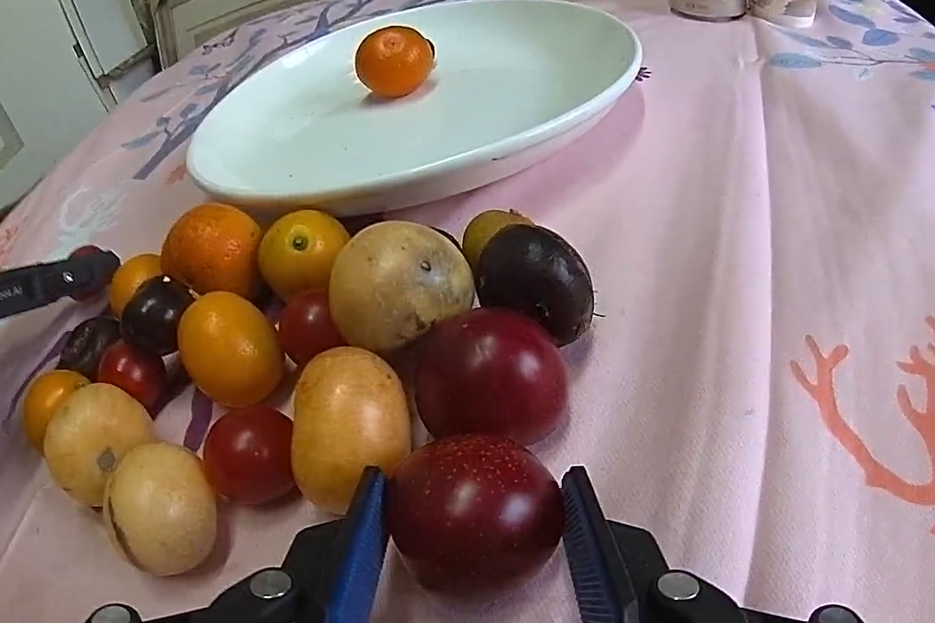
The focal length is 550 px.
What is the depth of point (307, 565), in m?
0.083
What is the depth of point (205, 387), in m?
0.166
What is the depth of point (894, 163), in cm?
18.5
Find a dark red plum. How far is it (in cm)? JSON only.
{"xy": [479, 512], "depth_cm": 10.4}
